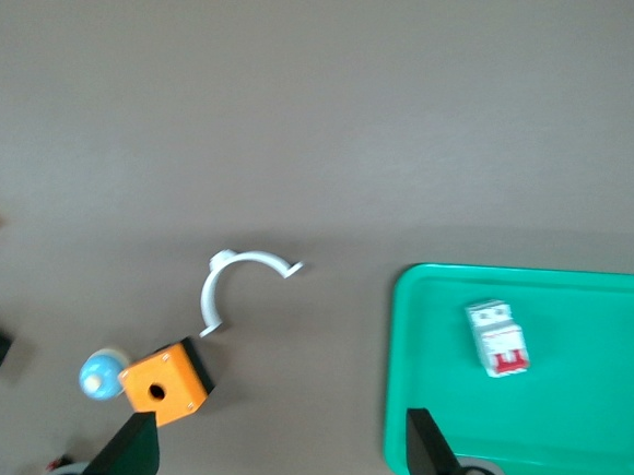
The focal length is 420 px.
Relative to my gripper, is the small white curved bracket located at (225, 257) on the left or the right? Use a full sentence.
Relative to the end effector, the small white curved bracket located at (225, 257) falls on the left.
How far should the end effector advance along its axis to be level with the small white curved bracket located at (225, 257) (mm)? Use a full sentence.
Along the gripper's pointing direction, the small white curved bracket located at (225, 257) lies ahead of the fingertips by 355 mm.
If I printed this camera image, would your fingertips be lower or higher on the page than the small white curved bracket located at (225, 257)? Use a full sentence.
The fingertips are lower in the camera image.
